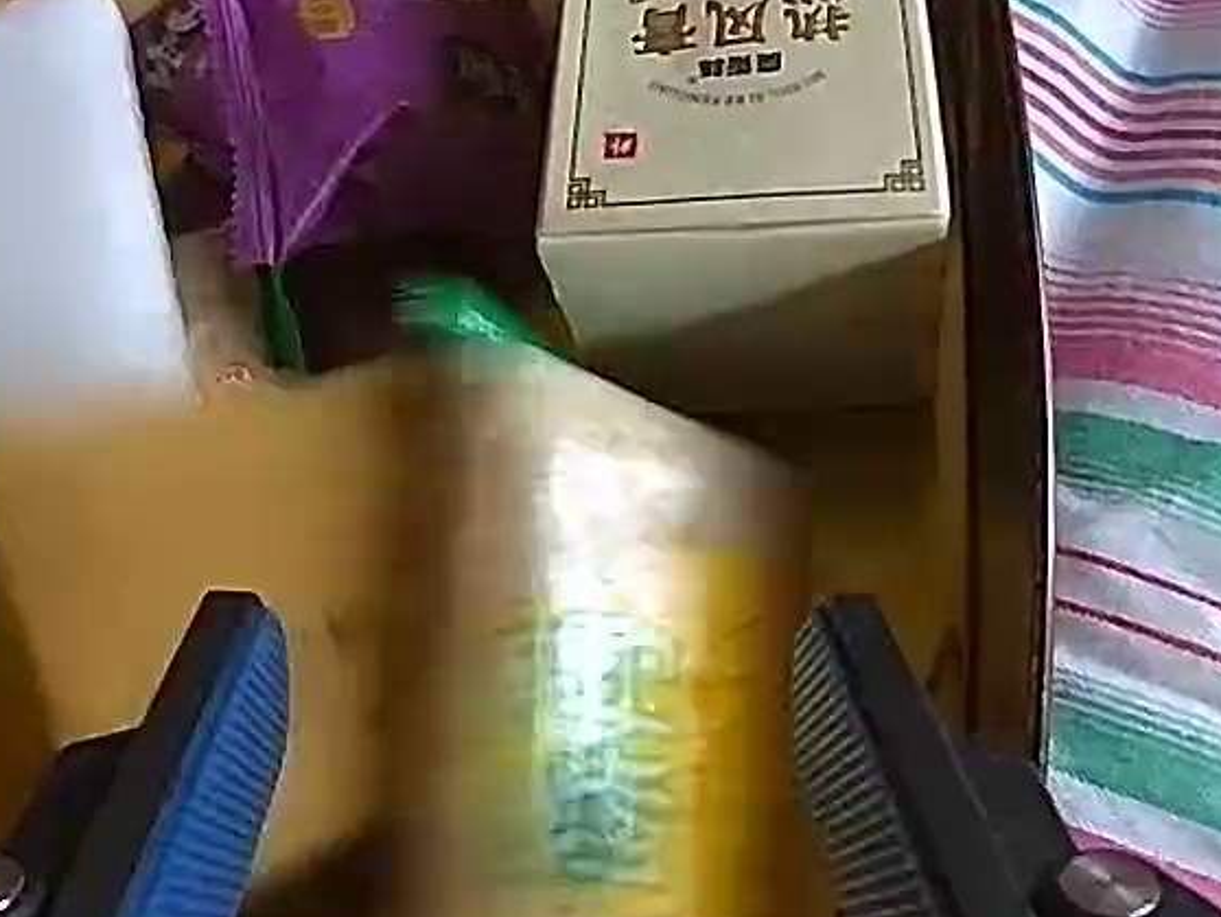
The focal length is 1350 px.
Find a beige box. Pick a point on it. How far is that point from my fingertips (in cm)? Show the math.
Where the fingertips would meet: pixel (547, 634), depth ~ 12.9 cm
Beige box: pixel (742, 154), depth ~ 17.0 cm
Ahead = object depth - fingertip depth = 17.0 - 12.9 = 4.1 cm
Right of the fingertips ~ 2.5 cm
Down from the fingertips ~ -5.1 cm
Straight-line distance = sqrt(ahead**2 + right**2 + down**2) = sqrt(4.1**2 + 2.5**2 + (-5.1)**2) = 7.0 cm
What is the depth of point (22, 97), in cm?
20.9
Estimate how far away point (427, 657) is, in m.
0.14
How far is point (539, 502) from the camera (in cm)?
14.7
